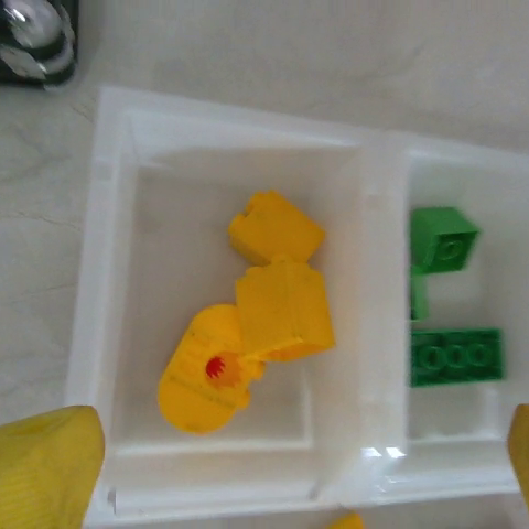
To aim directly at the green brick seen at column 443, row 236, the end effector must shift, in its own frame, down.
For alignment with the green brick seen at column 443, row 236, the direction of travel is right.
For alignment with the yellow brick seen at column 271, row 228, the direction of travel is left.
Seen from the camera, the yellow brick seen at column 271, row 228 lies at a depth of 22.4 cm.
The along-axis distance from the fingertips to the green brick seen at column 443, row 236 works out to 17.5 cm.
